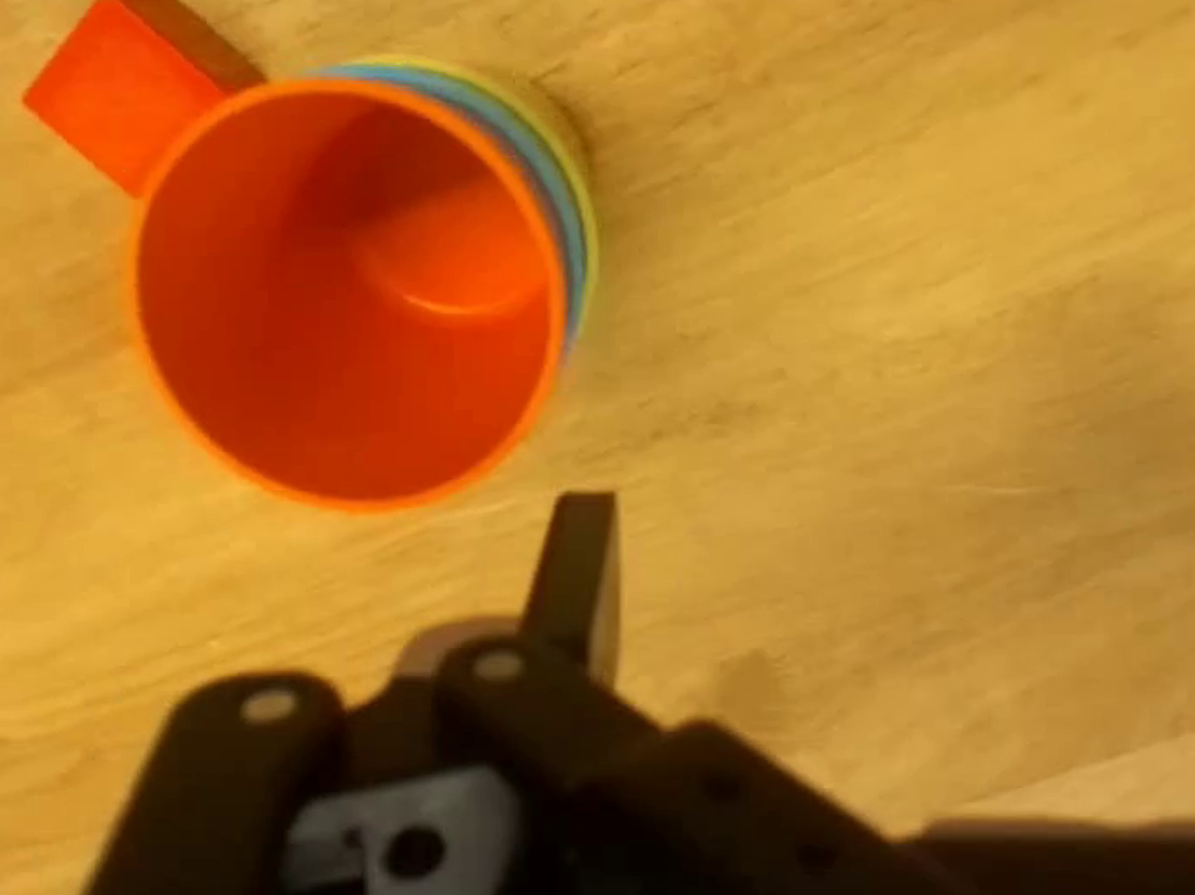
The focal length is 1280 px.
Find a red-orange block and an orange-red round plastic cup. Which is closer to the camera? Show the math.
Red-orange block: pixel (139, 72), depth ≈ 30.5 cm
Orange-red round plastic cup: pixel (349, 265), depth ≈ 33.5 cm
Compare the depths: 30.5 < 33.5
Answer: red-orange block
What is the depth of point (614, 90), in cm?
33.3
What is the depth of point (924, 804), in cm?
40.8
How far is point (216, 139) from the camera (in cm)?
24.8
